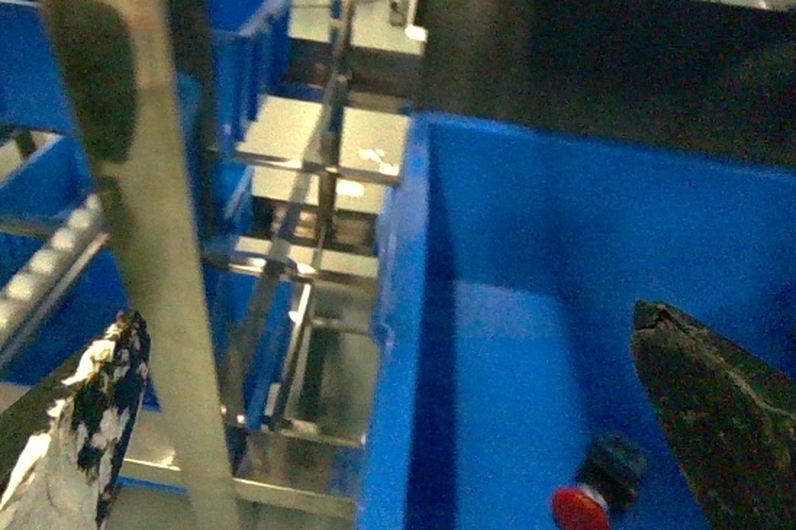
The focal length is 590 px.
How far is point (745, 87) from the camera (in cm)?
44.4
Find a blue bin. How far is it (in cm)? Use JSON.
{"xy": [529, 309], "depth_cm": 54.5}
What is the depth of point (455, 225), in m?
0.530
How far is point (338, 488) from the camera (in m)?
0.417
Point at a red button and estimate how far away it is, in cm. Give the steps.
Location: (569, 509)
Edges: (553, 508), (602, 508)
Size in the image = 602 - 553 = 49 px
Actual size: about 3.1 cm
Distance = focal length * actual size / size in the image = 590 * 3.1 / 49 = 37.3 cm
